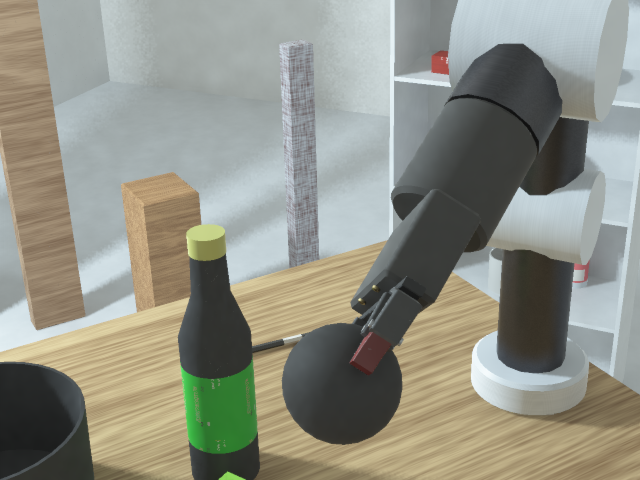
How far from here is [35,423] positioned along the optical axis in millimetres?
873

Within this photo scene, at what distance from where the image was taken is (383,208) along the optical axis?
334.4cm

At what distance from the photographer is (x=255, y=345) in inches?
40.50

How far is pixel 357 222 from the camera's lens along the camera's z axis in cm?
324.9

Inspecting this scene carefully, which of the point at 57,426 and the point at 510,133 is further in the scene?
the point at 57,426

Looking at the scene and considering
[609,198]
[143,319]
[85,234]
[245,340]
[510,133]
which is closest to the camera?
[510,133]

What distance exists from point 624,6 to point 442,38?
5.458ft

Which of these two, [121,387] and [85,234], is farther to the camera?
[85,234]

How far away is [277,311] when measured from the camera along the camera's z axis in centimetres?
110.4

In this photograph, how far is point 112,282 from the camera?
114.86 inches

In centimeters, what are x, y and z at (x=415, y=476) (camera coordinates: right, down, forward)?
(8.3, 20.5, 84.6)

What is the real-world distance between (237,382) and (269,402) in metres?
0.16

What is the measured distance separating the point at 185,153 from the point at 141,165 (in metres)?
0.19

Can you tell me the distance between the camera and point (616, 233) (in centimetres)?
225.7

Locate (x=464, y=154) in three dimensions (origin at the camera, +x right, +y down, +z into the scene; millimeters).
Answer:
(83, -49, 560)

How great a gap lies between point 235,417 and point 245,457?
0.04 m

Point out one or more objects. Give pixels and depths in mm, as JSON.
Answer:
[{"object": "bottle", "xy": [217, 366], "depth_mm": 780}]

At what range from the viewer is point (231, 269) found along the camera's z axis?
9.751 ft
